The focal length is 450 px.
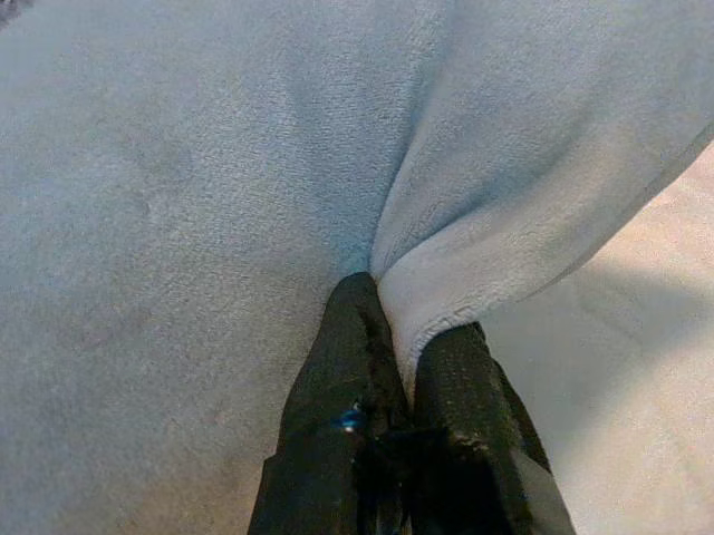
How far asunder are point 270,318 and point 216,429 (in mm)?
24

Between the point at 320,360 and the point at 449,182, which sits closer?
the point at 320,360

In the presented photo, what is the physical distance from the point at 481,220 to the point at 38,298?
0.084 meters

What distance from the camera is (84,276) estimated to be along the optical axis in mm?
82

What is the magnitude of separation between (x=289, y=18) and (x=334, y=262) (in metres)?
0.056

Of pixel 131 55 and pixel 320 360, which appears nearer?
pixel 320 360

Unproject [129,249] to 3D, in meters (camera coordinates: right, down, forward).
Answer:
(-0.042, -0.002, 0.082)

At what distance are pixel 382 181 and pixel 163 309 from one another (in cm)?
5.2

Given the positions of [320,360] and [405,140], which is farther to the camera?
[405,140]

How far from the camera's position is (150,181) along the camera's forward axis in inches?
3.64

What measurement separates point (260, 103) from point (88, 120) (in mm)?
36

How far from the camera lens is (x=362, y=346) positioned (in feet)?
0.223

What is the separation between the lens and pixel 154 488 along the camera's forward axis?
0.074 meters

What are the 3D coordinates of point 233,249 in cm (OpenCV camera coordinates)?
(-2.7, -0.3, 9.7)

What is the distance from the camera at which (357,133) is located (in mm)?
100

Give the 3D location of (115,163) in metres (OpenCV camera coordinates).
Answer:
(-0.050, -0.020, 0.093)

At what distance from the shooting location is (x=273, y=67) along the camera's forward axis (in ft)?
0.335

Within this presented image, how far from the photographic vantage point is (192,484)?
0.074 m

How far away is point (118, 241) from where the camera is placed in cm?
8.2

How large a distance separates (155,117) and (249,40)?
0.090 feet

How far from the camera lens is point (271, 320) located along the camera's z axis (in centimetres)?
9.1
